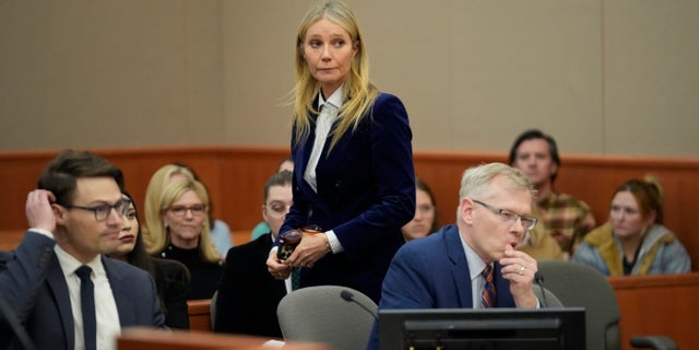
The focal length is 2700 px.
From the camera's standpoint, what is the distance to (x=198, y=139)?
23.3 m

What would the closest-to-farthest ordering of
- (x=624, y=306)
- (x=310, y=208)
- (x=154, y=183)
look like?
(x=310, y=208) < (x=624, y=306) < (x=154, y=183)

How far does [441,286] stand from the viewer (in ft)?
23.8

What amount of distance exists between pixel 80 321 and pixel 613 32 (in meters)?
8.97

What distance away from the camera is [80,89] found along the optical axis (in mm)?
22217

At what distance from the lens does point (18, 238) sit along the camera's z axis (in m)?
19.5

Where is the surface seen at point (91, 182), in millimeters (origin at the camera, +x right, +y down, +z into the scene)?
(-700, 19, 7303)

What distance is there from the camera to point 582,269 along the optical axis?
1038 centimetres

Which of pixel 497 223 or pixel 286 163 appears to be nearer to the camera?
pixel 497 223

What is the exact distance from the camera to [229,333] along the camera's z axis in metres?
10.0

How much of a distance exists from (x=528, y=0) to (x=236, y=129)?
22.0 ft

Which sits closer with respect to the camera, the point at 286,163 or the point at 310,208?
the point at 310,208

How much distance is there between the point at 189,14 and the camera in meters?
23.0

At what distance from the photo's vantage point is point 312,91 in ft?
27.7

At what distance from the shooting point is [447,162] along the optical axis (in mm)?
18127

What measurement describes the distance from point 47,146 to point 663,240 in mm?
8969

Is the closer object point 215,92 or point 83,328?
point 83,328

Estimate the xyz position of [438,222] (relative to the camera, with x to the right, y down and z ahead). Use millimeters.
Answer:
(538, 287, 16297)

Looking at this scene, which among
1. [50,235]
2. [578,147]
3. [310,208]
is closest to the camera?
[50,235]

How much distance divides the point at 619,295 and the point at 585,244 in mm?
2765

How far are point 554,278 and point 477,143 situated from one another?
759 cm

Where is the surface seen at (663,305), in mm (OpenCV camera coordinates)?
(1374, 571, 11792)

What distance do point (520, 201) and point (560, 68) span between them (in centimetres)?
901
